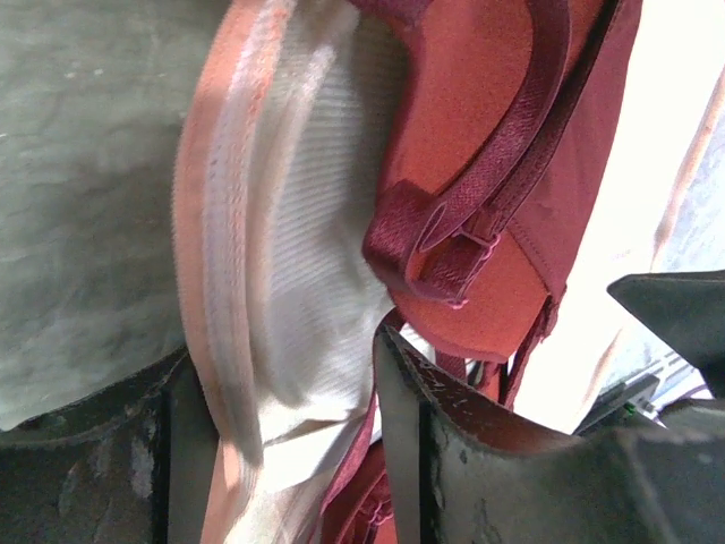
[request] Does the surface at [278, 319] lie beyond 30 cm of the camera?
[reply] No
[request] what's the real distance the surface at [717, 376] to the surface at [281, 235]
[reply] Around 24.8 cm.
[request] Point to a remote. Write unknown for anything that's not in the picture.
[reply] unknown
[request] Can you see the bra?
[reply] Yes
